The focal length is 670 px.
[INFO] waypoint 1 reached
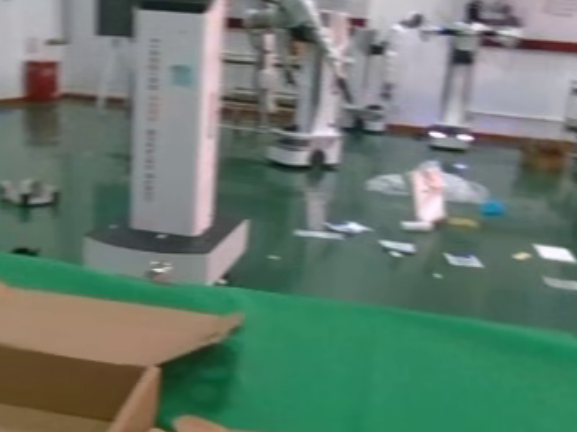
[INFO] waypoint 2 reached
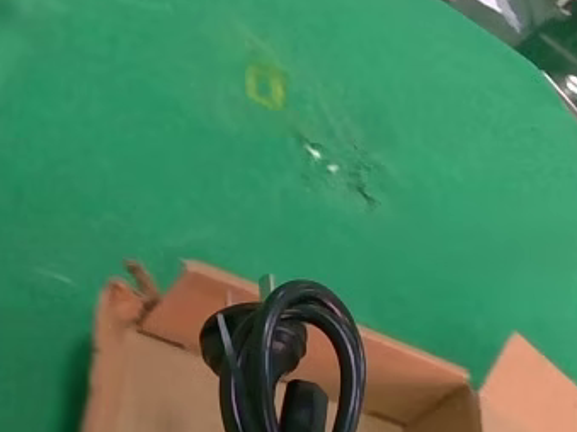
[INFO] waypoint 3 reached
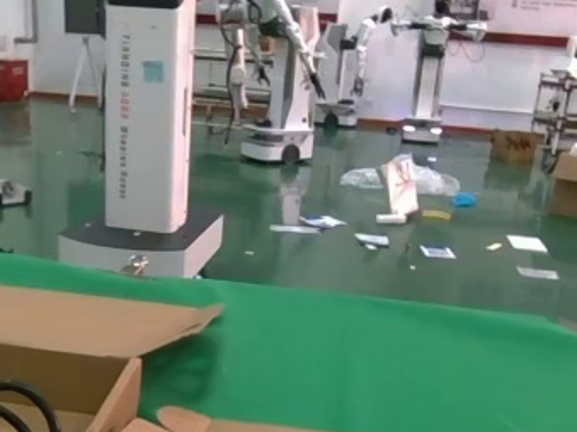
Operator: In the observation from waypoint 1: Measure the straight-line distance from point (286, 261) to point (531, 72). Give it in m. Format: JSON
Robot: {"value_m": 4.16}
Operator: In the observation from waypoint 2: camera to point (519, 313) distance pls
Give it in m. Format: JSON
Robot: {"value_m": 0.53}
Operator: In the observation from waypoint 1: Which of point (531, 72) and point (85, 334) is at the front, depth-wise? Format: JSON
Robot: {"value": "point (85, 334)"}
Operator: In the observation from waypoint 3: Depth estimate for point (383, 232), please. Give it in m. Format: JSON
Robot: {"value_m": 4.00}
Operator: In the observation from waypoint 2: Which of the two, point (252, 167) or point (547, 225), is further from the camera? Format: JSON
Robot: {"value": "point (547, 225)"}
